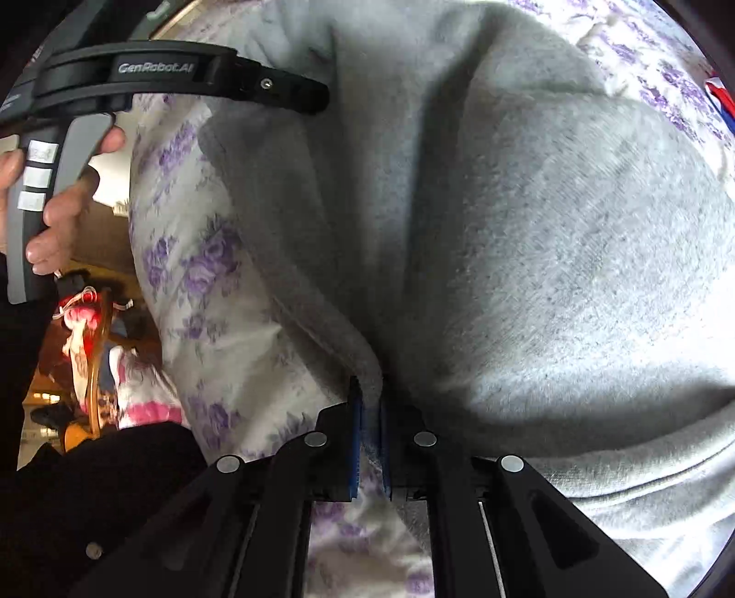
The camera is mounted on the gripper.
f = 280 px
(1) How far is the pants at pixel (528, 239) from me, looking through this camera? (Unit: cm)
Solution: 7.8 centimetres
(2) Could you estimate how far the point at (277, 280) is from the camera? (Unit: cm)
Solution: 12.5 centimetres
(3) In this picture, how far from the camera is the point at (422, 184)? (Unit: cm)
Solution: 9.7 centimetres
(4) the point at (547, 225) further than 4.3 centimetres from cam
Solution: Yes
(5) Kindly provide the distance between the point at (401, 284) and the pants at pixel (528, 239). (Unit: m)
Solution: 0.050 metres
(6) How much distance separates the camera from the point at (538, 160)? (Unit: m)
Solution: 0.067 metres
